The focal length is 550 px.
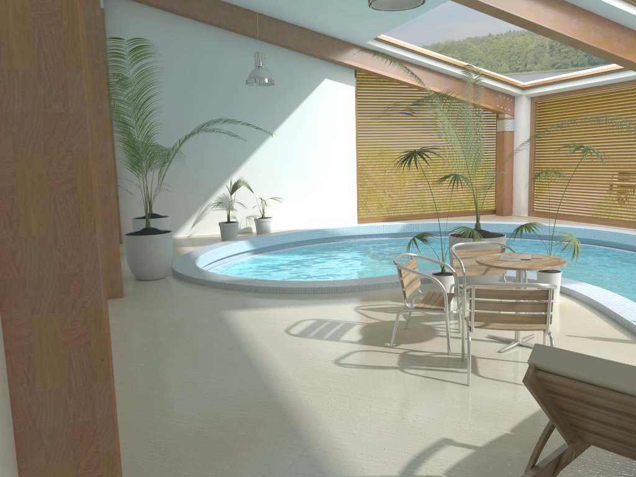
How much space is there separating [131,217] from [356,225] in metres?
4.91

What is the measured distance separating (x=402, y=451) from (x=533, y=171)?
12.4 meters

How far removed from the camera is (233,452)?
3.02 metres

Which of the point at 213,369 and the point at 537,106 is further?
the point at 537,106

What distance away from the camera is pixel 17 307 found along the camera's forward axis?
1.72 meters

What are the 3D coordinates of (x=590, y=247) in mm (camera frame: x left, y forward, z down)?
(-5336, 10791, 176)

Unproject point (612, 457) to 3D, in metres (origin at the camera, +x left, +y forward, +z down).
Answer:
(-1.53, 2.86, 1.14)

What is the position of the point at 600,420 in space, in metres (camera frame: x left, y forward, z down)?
(-1.07, 2.09, 0.69)

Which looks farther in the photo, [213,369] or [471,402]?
[213,369]

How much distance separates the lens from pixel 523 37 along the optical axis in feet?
60.2

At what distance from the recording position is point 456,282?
16.1 ft

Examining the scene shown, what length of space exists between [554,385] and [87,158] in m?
1.80

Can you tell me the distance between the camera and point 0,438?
5.22 feet

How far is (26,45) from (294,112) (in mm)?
11117

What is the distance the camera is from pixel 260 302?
6.23m

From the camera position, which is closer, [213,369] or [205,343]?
[213,369]

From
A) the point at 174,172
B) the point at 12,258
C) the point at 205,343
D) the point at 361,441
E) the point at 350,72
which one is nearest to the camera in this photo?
the point at 12,258

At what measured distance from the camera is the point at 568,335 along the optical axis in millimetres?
4803

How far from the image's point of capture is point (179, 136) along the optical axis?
11.7 m

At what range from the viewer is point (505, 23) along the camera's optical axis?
728 inches

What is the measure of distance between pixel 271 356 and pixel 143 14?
9.25 meters

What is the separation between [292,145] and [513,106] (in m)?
5.90

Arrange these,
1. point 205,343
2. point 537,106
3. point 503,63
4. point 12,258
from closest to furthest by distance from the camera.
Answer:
1. point 12,258
2. point 205,343
3. point 537,106
4. point 503,63
